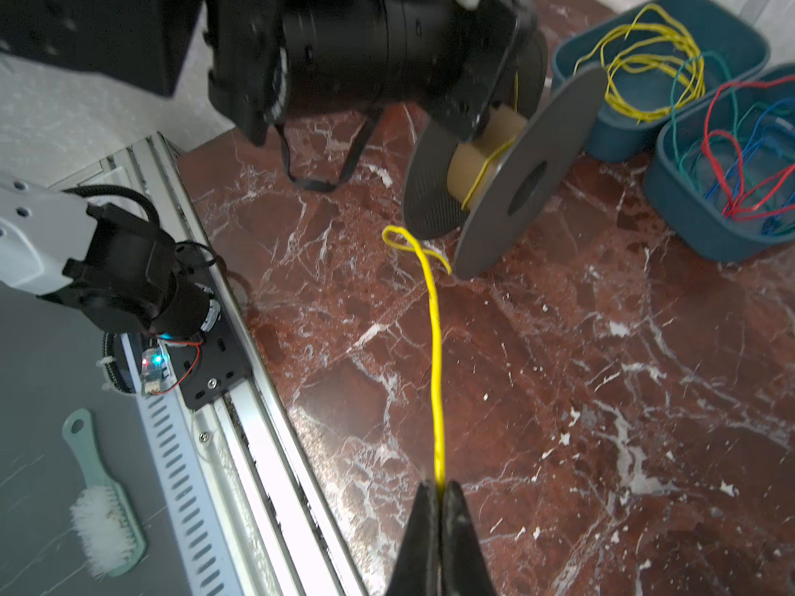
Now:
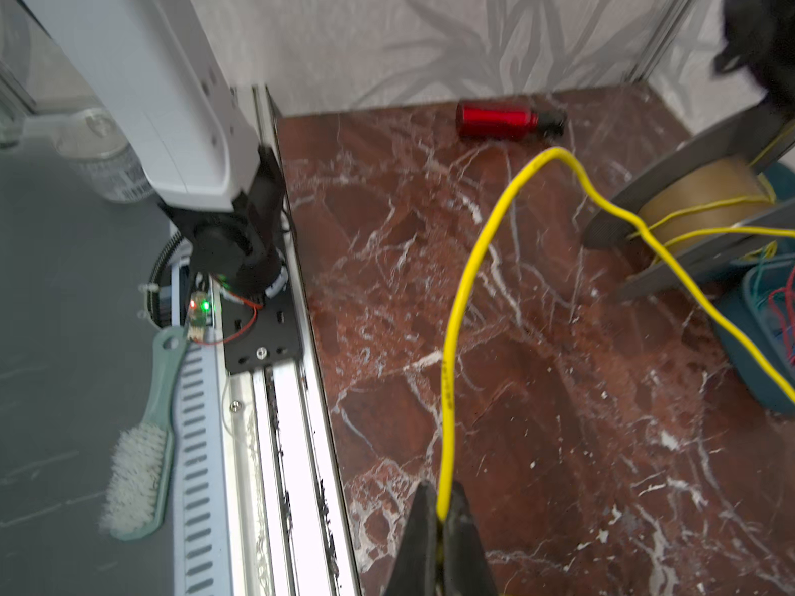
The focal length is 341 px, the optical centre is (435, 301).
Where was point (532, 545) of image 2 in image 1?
[498, 469]
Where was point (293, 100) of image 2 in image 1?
[190, 135]
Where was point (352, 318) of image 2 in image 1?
[289, 322]
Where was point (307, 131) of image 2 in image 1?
[206, 160]
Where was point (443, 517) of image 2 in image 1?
on the gripper
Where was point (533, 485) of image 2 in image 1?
[489, 414]
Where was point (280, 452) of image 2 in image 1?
[254, 462]
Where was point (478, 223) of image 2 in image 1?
[389, 186]
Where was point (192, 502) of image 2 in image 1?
[190, 528]
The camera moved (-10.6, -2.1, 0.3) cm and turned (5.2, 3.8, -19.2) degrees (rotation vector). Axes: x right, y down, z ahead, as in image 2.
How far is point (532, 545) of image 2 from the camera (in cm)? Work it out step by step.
Match in image 1: (498, 469)
Lens distortion: small, but non-square pixels can throw off triangulation
Estimated depth ≈ 30.8 cm
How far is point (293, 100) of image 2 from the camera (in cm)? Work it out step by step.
Match in image 1: (190, 135)
Lens distortion: small, but non-square pixels can throw off triangulation
Estimated depth ≈ 55.2 cm
